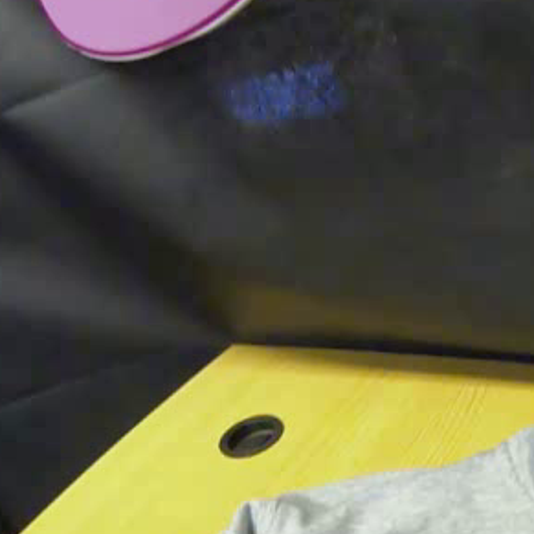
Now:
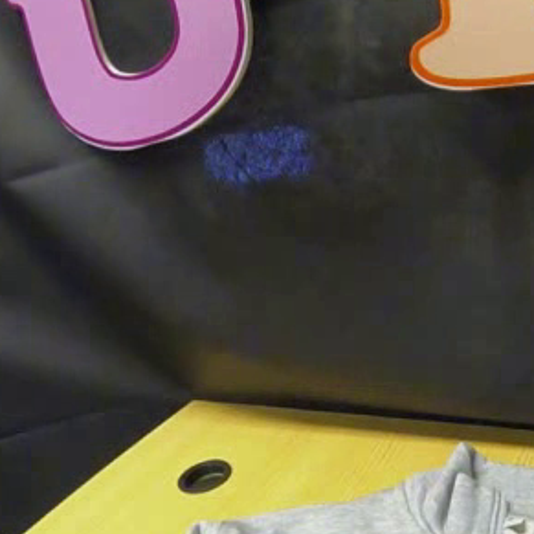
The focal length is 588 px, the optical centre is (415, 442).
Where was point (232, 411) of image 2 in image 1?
[280, 356]
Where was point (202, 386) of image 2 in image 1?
[244, 328]
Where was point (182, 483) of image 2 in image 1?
[225, 444]
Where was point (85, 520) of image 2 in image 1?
[112, 496]
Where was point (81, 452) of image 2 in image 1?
[109, 413]
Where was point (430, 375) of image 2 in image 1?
[530, 310]
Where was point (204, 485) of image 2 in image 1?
[252, 446]
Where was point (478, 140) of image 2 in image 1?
out of view
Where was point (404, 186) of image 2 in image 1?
[499, 77]
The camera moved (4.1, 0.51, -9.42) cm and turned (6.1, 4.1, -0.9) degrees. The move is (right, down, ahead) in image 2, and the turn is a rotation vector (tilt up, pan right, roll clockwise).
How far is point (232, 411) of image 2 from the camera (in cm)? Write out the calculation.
Same point in image 1: (280, 356)
Lens distortion: too large to triangulate
Depth ≈ 64.9 cm
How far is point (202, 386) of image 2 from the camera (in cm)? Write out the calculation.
Same point in image 1: (244, 328)
Lens distortion: too large to triangulate
Depth ≈ 61.9 cm
